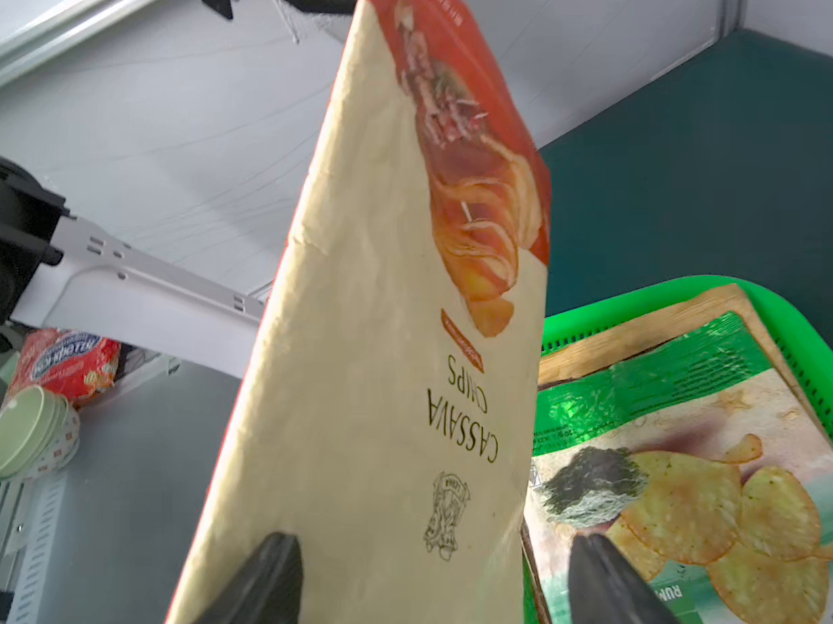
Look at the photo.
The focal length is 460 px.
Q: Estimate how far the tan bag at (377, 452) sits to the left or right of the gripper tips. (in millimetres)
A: left by 13
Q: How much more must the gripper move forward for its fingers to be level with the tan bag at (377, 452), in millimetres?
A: 27
